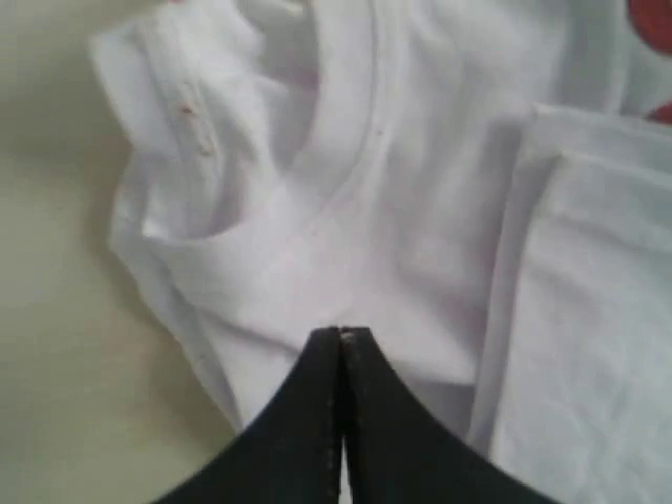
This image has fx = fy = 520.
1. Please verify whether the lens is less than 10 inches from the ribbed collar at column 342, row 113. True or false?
True
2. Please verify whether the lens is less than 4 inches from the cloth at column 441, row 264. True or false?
False
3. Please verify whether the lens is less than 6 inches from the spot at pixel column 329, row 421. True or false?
True
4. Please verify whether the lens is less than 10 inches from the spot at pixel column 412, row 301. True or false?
True
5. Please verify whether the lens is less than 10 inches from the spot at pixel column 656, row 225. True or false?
True
